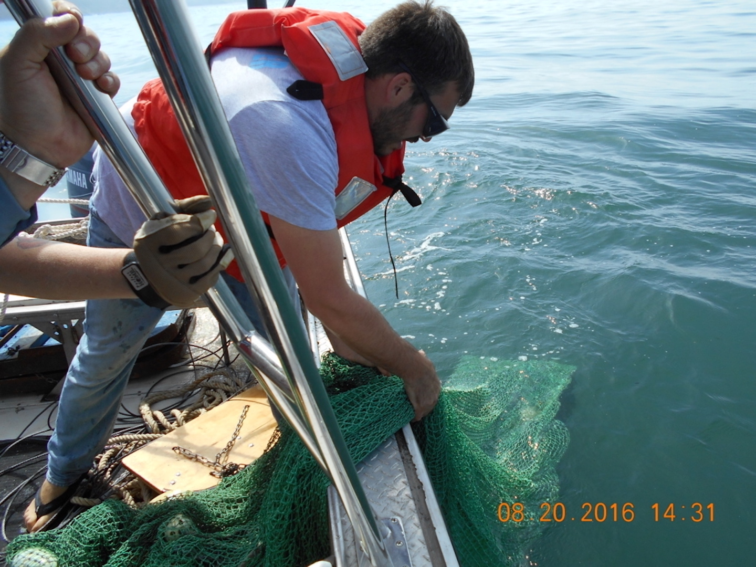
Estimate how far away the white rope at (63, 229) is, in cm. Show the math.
Endpoints: (31, 235), (88, 226)
Physical size ≈ 32.8 cm
Apparent size = √((88 - 31)² + (235 - 226)²) = 58 px
Focal length ≈ 540 px
Depth = focal length · physical size / apparent size = 540 · 32.8 / 58 = 305.4 cm
